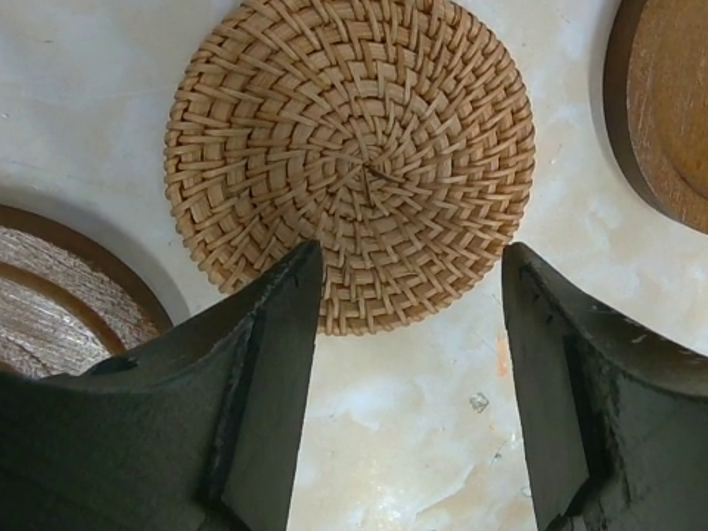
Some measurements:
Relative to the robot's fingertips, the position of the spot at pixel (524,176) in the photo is higher.
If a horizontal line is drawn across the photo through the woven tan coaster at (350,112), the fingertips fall below it.
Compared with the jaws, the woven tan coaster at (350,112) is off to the left.
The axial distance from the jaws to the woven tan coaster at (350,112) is 2.6 cm.
